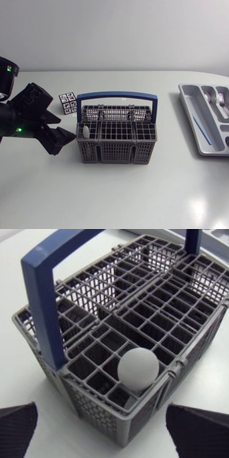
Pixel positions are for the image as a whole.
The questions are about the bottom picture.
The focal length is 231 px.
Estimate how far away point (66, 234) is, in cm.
11.4
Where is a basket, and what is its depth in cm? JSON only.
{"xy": [121, 297], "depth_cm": 21.5}
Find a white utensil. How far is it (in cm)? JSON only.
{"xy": [140, 369], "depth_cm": 14.2}
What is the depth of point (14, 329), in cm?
36.5
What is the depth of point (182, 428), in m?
0.09
